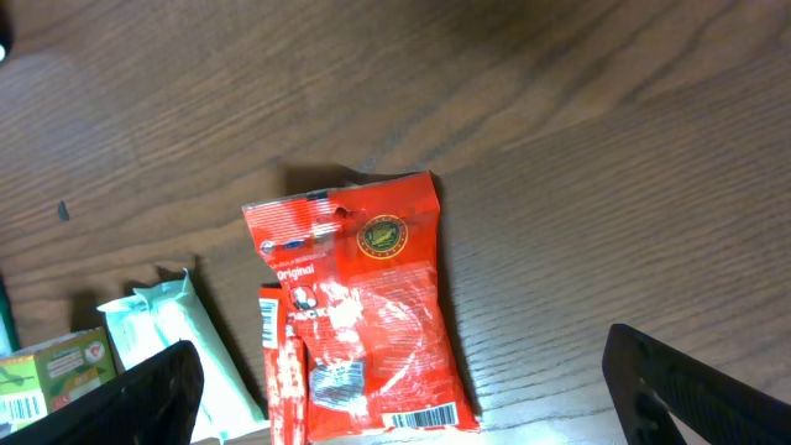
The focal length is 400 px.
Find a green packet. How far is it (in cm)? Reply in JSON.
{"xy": [157, 317], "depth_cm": 27.3}
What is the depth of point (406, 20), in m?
0.241
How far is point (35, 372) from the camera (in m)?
0.264
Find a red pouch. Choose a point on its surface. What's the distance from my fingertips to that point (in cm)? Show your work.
Where the fingertips would meet: at (390, 368), depth ≈ 9.5 cm
Red pouch: at (284, 346), depth ≈ 27.0 cm
Ahead = object depth - fingertip depth = 27.0 - 9.5 = 17.5 cm
Right of the fingertips ≈ -7.2 cm
Down from the fingertips ≈ 5.0 cm
Straight-line distance = √(ahead² + right² + down²) = √(17.5² + (-7.2)² + 5.0²) = 19.6 cm
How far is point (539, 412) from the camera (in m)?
0.244
